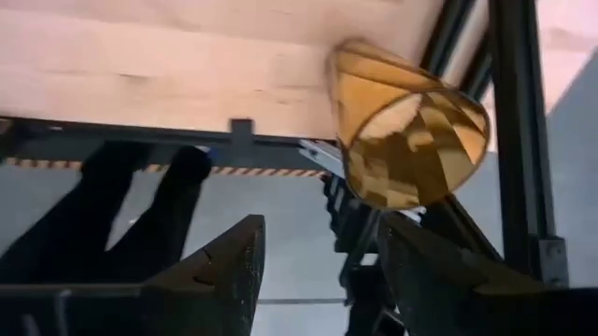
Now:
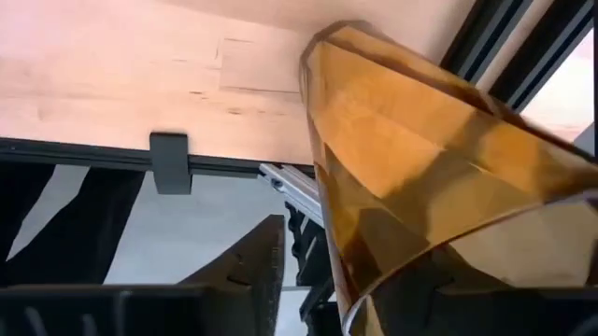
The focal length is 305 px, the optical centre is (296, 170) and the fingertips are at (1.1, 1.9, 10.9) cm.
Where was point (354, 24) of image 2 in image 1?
[357, 40]
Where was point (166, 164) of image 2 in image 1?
[240, 141]
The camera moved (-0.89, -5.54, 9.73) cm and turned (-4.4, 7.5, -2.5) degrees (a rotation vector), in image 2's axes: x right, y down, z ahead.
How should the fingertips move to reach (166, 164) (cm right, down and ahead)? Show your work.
Same point in image 1: (240, 141)
Lens distortion: small
Without the rotation = (240, 141) rotated by (4.4, -7.5, 2.5) degrees = (199, 112)
Disparity in y = 112 - 164 = -52 px
Pixels from centre = 112 - 170 = -58 px
Depth = (focal length · move down - pixels from centre · move ahead) / disparity = (305 · (-5.54) - (-58) · 9.73) / (-52) = (-1689.7 - (-564.34)) / (-52) = -1125.36 / (-52) = 21.6 cm
Right of the camera = (x - centre x) · depth / focal length = (166 - 296) · 21.6 / 305 = -9.2 cm
Down from the camera = (y - centre y) · depth / focal length = (164 - 170) · 21.6 / 305 = -0.4 cm
From the fingertips = (right, down, depth) - fingertips = (-9.2, -0.4, 21.6) - (1.1, 1.9, 10.9) = (-10.3, -2.3, 10.7) cm
Is that point where the fingertips would close? no
